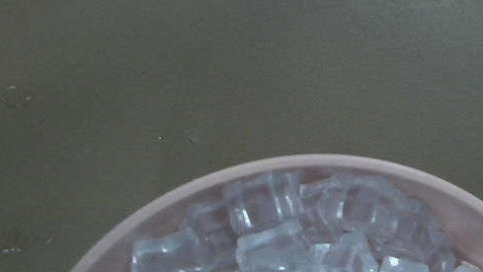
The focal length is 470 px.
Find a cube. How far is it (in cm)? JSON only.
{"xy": [264, 201], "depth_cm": 18.8}
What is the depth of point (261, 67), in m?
0.237
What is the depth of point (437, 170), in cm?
25.4
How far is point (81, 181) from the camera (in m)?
0.238
